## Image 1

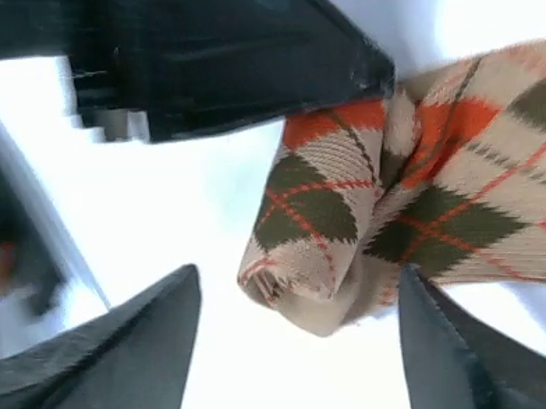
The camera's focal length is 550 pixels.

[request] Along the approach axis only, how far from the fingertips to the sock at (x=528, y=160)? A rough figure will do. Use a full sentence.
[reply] To be level with the sock at (x=528, y=160), the gripper must still advance 0.05 m.
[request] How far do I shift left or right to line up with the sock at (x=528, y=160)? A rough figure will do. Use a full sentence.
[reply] With respect to the gripper tips, the lateral displacement of the sock at (x=528, y=160) is 0.07 m right.
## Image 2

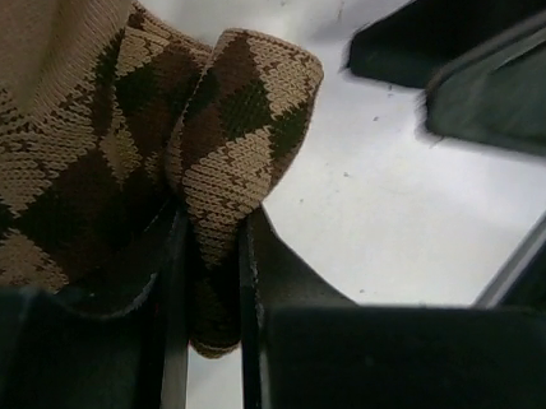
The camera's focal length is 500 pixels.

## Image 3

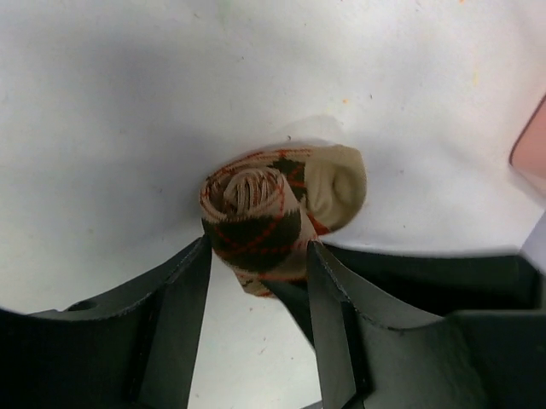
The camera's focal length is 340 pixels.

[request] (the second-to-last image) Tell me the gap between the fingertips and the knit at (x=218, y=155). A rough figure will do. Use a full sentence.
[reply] The knit at (x=218, y=155) is located 0.03 m from the end effector's fingertips.
